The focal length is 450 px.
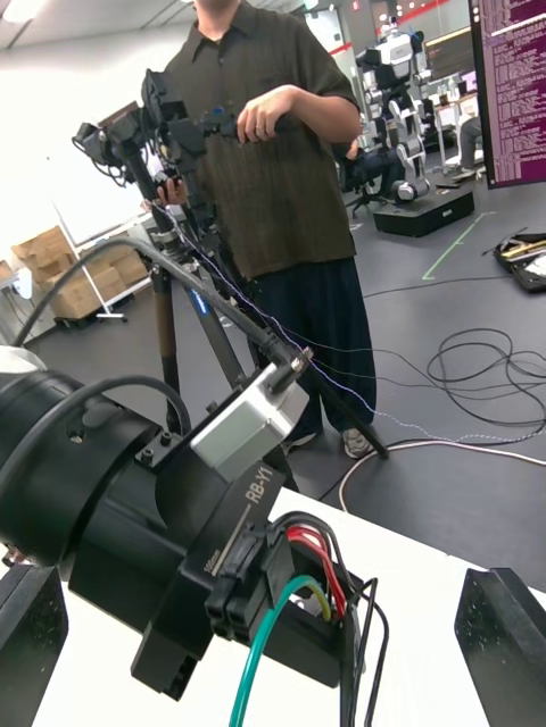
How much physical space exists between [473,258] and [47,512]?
3395mm

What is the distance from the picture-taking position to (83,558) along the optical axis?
200 millimetres

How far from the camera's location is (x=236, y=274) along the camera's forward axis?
911 mm

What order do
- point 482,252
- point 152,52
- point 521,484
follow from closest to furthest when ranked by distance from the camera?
point 521,484 < point 482,252 < point 152,52

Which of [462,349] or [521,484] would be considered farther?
[462,349]

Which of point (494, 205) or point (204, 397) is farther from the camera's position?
point (494, 205)

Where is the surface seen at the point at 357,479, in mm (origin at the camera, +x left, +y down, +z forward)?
(-345, 438, 1696)

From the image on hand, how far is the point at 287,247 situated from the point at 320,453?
0.98m

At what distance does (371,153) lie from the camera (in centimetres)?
432.1

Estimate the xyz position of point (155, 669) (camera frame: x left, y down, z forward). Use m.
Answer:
(0.051, 0.140, 0.203)

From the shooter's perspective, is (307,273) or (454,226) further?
(454,226)

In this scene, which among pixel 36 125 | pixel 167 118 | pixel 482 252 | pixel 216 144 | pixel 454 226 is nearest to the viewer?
pixel 167 118

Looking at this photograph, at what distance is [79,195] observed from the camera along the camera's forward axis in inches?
163.65

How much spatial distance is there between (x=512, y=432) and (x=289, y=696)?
151.9 centimetres

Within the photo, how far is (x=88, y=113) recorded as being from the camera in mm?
4714

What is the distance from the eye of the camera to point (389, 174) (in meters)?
4.33

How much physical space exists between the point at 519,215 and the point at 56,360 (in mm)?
4169

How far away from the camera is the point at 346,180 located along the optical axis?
15.062ft

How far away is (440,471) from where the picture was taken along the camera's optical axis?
1594 millimetres

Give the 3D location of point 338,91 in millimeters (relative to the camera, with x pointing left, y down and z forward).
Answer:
(-169, -646, 1045)

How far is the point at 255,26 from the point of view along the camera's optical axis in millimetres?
1063

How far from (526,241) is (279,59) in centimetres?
246.7

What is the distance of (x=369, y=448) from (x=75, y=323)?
3.96 m
